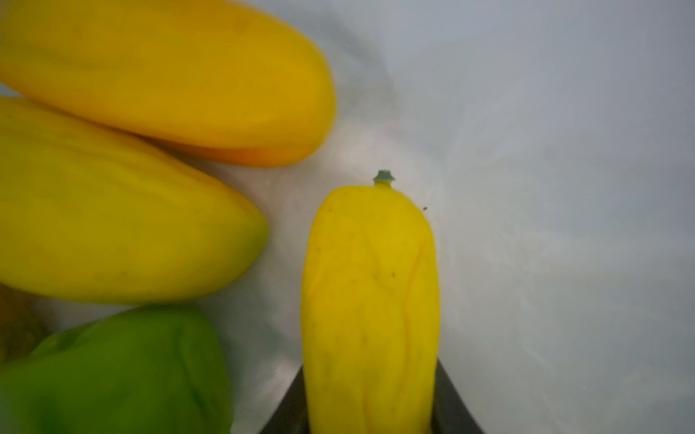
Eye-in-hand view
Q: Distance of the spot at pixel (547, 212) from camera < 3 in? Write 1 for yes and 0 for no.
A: 0
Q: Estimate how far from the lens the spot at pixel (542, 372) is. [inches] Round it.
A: approx. 4 in
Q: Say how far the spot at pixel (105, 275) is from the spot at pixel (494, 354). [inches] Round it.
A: approx. 6 in
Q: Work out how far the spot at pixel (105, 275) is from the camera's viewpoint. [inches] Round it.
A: approx. 3 in
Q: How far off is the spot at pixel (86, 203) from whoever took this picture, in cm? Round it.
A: approx. 7 cm
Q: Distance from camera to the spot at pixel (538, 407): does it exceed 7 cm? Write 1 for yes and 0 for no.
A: 1
